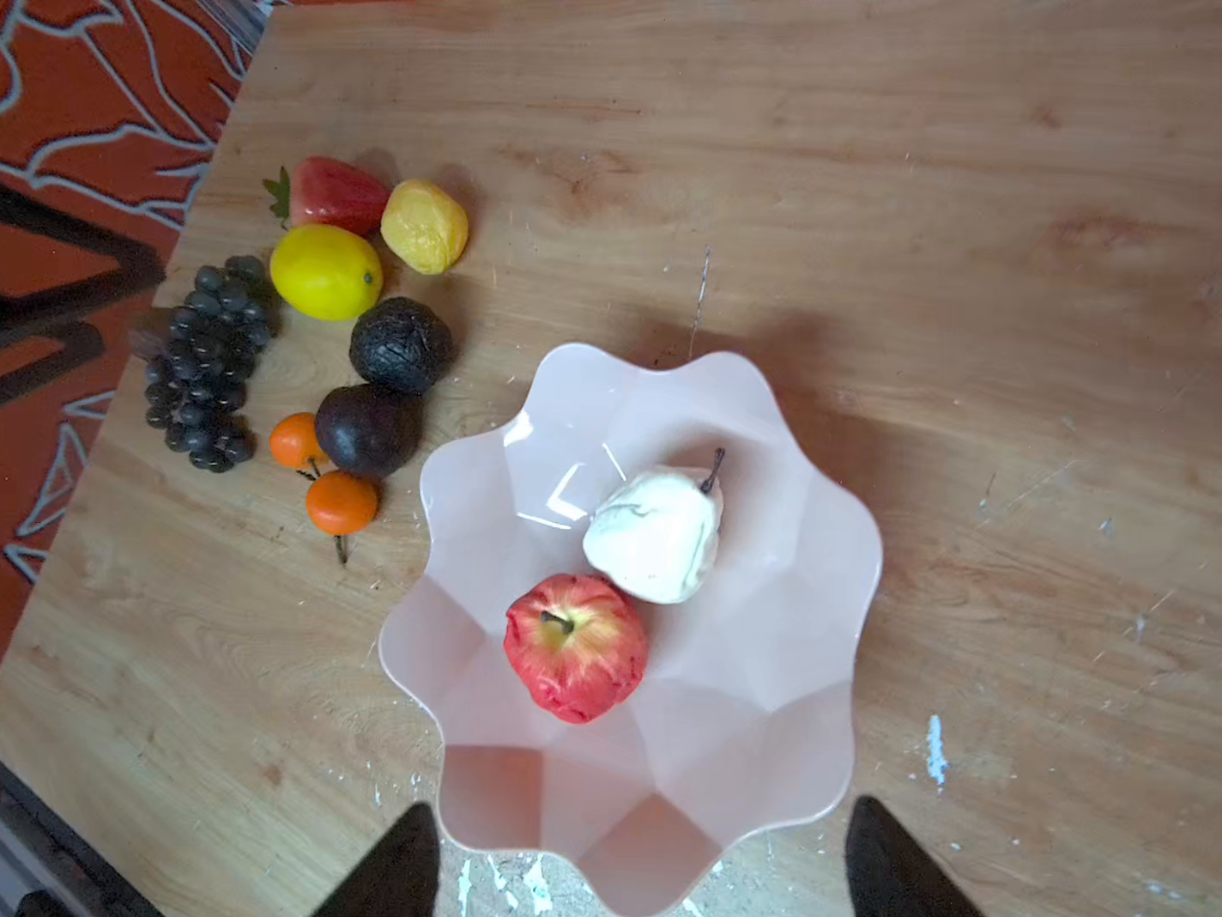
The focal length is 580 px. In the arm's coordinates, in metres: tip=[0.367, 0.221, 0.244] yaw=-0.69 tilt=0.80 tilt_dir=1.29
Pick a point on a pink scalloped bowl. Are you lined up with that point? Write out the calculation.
Pink scalloped bowl: at (751, 740)
Spot straight below the gripper: (792, 715)
Error right in the image ≈ -0.022 m
Error up in the image ≈ -0.013 m
Image right, in the arm's axes = (cos(yaw), sin(yaw)) = (cos(-0.69), sin(-0.69)) = (0.771, -0.637)
Image up, in the arm's axes = (-sin(yaw), cos(yaw)) = (0.637, 0.771)
Move = error right × image right + error up × image up = -0.022 × (0.771, -0.637) + (-0.013) × (0.637, 0.771) = (-0.025, 0.004) m
Goal = tip + move = (0.367, 0.221) + (-0.025, 0.004) = (0.342, 0.225) m
Length of the move = √((-0.025)² + 0.004²) = 0.025 m
Lined up (within 0.02 m)? 0.025 ≥ 0.02, so no
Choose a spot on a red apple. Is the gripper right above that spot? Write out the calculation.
Red apple: at (575, 646)
Spot straight below the gripper: (792, 715)
Error right in the image ≈ -0.092 m
Error up in the image ≈ 0.029 m
Image right, in the arm's axes = (cos(yaw), sin(yaw)) = (cos(-0.69), sin(-0.69)) = (0.771, -0.637)
Image up, in the arm's axes = (-sin(yaw), cos(yaw)) = (0.637, 0.771)
Move = error right × image right + error up × image up = -0.092 × (0.771, -0.637) + 0.029 × (0.637, 0.771) = (-0.052, 0.081) m
Goal = tip + move = (0.367, 0.221) + (-0.052, 0.081) = (0.315, 0.302) m
Length of the move = √((-0.052)² + 0.081²) = 0.096 m
Lined up (within 0.02 m)? 0.096 ≥ 0.02, so no
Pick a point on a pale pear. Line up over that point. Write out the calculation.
Pale pear: at (656, 534)
Spot straight below the gripper: (792, 715)
Error right in the image ≈ -0.050 m
Error up in the image ≈ 0.075 m
Image right, in the arm's axes = (cos(yaw), sin(yaw)) = (cos(-0.69), sin(-0.69)) = (0.771, -0.637)
Image up, in the arm's axes = (-sin(yaw), cos(yaw)) = (0.637, 0.771)
Move = error right × image right + error up × image up = -0.050 × (0.771, -0.637) + 0.075 × (0.637, 0.771) = (0.009, 0.090) m
Goal = tip + move = (0.367, 0.221) + (0.009, 0.090) = (0.376, 0.311) m
Length of the move = √(0.009² + 0.090²) = 0.090 m
Lined up already (within 0.02 m)? 0.090 ≥ 0.02, so no
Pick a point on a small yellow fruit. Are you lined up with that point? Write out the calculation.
Small yellow fruit: at (425, 225)
Spot straight below the gripper: (792, 715)
Error right in the image ≈ -0.225 m
Error up in the image ≈ 0.295 m
Image right, in the arm's axes = (cos(yaw), sin(yaw)) = (cos(-0.69), sin(-0.69)) = (0.771, -0.637)
Image up, in the arm's axes = (-sin(yaw), cos(yaw)) = (0.637, 0.771)
Move = error right × image right + error up × image up = -0.225 × (0.771, -0.637) + 0.295 × (0.637, 0.771) = (0.014, 0.371) m
Goal = tip + move = (0.367, 0.221) + (0.014, 0.371) = (0.381, 0.592) m
Length of the move = √(0.014² + 0.371²) = 0.371 m
Lined up (within 0.02 m)? 0.371 ≥ 0.02, so no
